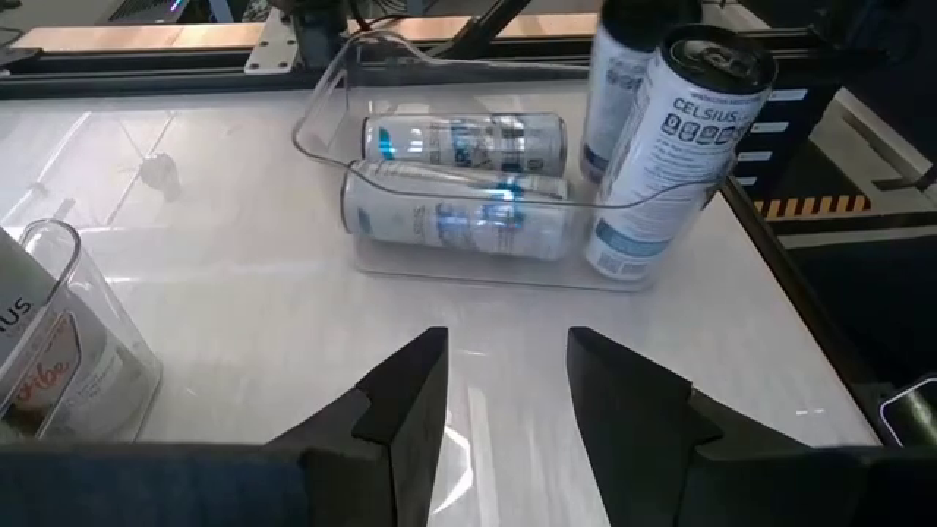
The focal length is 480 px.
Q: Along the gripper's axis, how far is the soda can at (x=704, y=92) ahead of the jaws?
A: about 0.144 m
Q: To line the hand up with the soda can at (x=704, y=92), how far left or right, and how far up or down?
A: 0.101 m right, 0.057 m up
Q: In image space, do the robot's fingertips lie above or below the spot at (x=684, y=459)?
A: above
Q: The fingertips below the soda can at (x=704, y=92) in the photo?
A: yes
